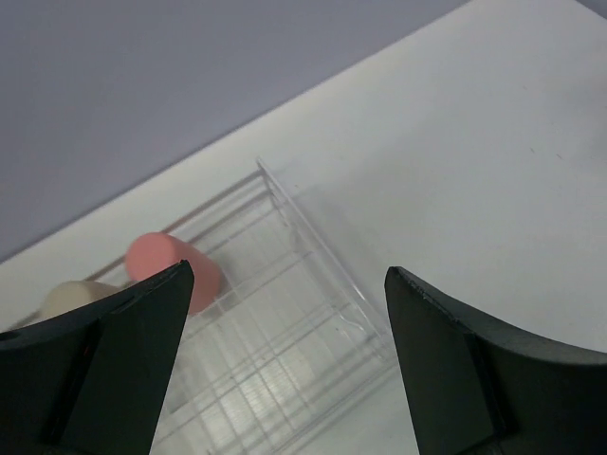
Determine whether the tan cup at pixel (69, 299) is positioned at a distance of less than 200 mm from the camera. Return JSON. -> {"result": false}
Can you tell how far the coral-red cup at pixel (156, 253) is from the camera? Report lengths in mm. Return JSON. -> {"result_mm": 364}
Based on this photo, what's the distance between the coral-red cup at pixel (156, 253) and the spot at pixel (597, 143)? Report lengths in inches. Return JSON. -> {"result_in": 24.2}
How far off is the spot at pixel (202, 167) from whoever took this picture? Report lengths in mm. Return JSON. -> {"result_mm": 584}
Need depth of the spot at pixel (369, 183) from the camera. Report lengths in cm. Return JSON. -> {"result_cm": 54.5}
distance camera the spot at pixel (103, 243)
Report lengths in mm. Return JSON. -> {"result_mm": 547}
